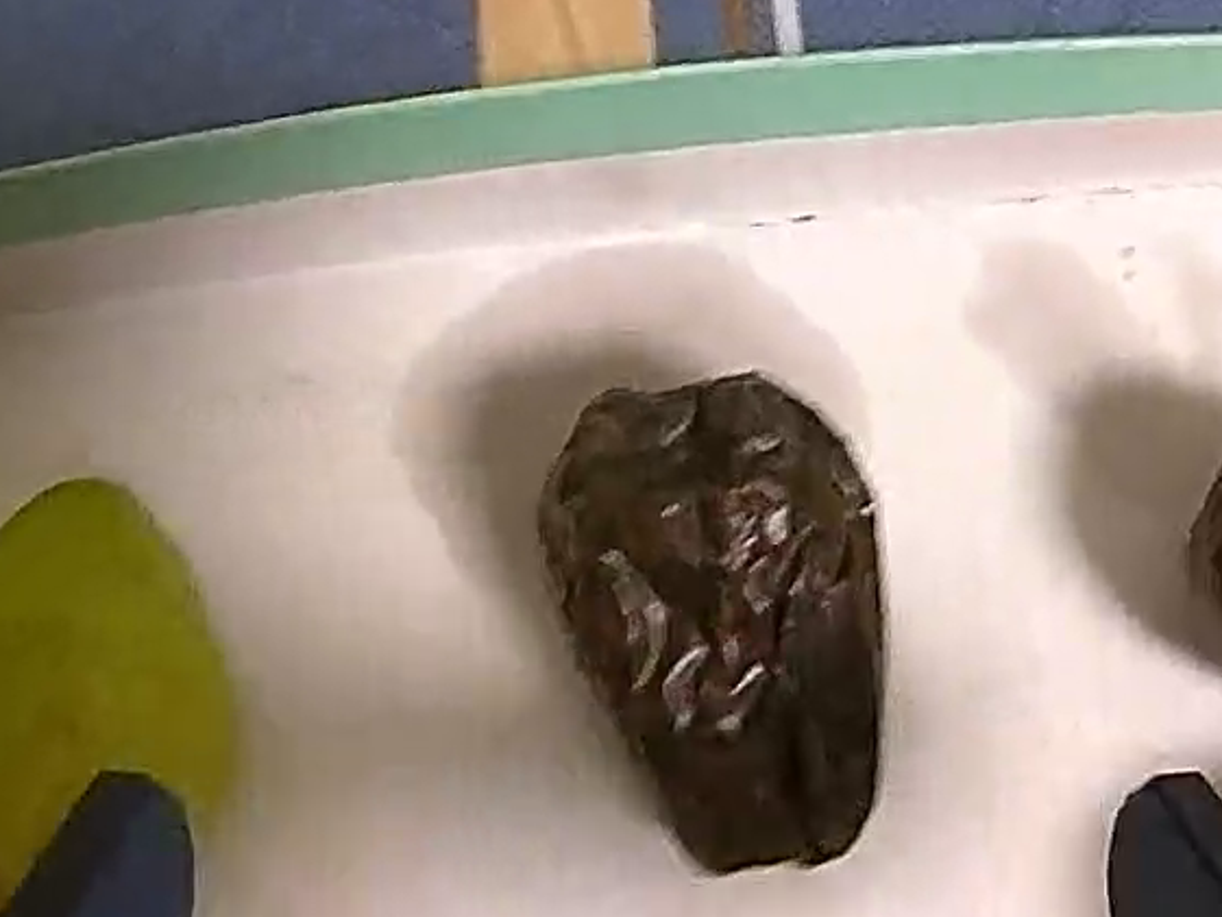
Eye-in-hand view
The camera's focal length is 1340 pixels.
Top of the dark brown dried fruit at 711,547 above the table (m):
0.027
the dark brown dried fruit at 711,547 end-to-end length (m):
0.053
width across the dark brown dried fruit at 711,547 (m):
0.034
